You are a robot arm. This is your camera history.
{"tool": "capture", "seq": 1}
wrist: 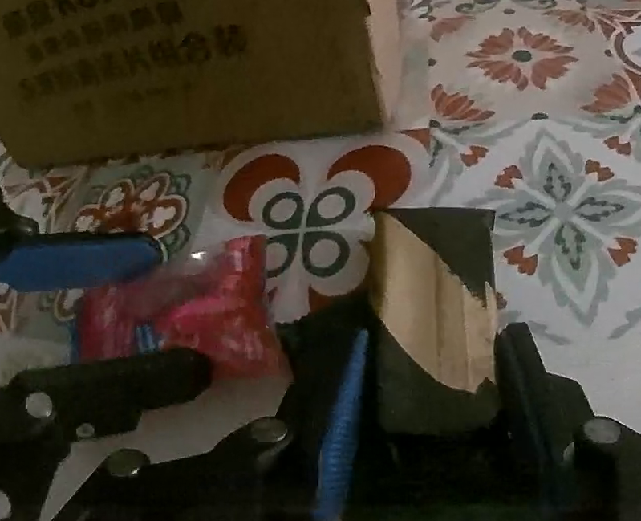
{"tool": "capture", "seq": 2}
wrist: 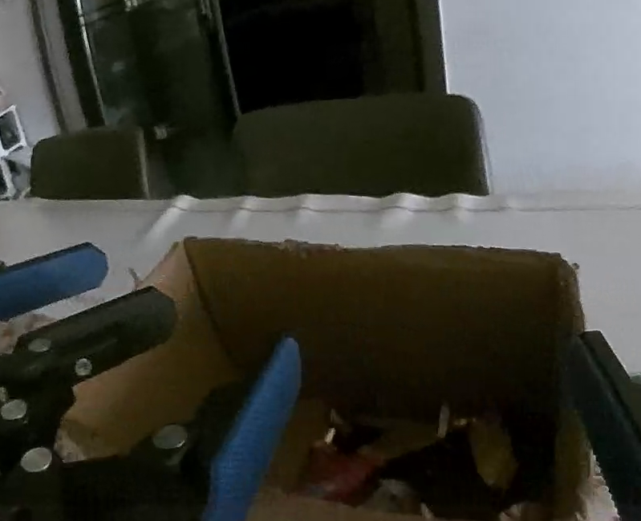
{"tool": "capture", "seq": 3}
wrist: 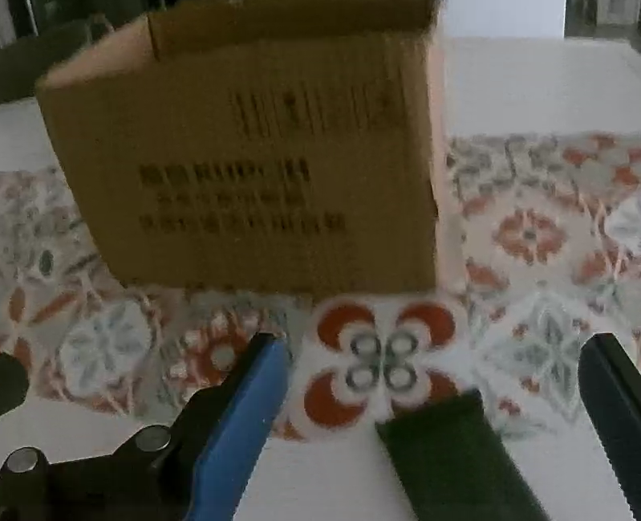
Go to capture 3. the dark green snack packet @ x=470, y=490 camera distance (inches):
7.0
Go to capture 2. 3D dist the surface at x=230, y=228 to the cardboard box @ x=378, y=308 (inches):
15.8
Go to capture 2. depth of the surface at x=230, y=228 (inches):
25.2
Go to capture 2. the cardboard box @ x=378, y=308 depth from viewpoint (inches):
10.8
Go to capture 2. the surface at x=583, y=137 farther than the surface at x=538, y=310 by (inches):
37.5
